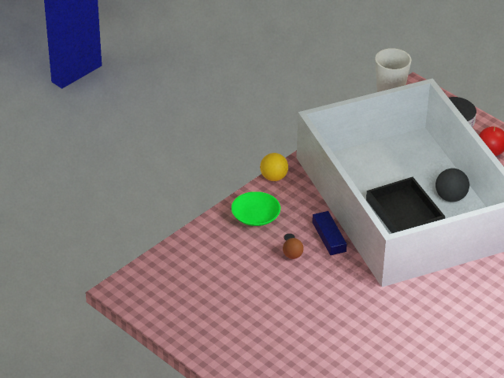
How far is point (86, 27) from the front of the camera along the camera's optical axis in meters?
4.665

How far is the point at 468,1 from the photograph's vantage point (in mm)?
5080

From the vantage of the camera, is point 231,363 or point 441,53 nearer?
point 231,363

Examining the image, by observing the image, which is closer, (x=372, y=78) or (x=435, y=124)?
(x=435, y=124)

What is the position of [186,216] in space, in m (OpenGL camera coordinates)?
(-0.177, -0.073, -4.313)

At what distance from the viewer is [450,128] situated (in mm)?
3218

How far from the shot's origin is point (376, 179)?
10.536ft

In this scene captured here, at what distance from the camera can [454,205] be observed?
10.347 feet

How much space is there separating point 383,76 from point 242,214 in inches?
17.93

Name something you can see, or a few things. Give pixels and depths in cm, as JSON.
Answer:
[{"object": "cup", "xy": [391, 68], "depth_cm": 338.8}, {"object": "ball", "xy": [274, 167], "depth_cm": 316.8}]

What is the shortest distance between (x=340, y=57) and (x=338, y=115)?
1659mm

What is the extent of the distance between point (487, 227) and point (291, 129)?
164.9cm

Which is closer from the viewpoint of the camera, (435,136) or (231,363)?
(231,363)

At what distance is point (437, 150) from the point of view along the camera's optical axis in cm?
328.0

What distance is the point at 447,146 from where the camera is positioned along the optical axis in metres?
3.253

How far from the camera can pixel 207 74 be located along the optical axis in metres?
4.783

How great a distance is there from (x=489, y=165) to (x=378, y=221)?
291 millimetres

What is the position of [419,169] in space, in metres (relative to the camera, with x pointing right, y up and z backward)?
(0.338, 0.039, -3.235)
